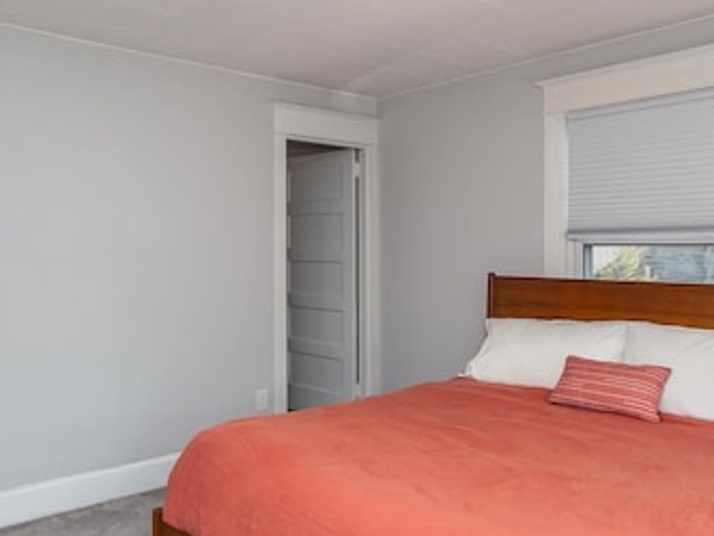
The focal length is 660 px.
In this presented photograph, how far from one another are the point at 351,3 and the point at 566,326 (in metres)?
1.75

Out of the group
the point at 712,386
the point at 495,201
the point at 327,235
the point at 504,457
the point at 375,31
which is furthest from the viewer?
the point at 327,235

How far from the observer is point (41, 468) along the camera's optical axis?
303cm

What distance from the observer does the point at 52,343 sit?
10.0ft

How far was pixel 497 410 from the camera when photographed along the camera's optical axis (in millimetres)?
2787

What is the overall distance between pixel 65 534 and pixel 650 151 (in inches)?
130

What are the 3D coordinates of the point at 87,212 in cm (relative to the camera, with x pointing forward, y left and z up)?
(318, 136, 28)

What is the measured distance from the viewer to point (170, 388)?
3.55m

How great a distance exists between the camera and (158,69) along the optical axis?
3455 mm

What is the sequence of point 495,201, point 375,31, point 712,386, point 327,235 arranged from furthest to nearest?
1. point 327,235
2. point 495,201
3. point 375,31
4. point 712,386

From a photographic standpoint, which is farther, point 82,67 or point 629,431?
point 82,67

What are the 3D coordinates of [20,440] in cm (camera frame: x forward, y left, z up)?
(294, 160, -82)

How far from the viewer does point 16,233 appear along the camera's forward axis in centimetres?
292

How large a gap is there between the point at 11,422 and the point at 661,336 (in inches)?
115

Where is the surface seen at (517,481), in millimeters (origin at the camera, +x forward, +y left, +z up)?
(1915, -427, -587)

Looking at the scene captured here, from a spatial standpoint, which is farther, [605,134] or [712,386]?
[605,134]

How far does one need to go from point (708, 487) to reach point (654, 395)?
85 cm

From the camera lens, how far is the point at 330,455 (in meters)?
2.04

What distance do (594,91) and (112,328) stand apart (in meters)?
2.74

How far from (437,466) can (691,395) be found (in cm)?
127

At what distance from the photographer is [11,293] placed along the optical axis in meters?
2.91

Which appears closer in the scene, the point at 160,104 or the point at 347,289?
the point at 160,104

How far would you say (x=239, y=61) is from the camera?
3.63m
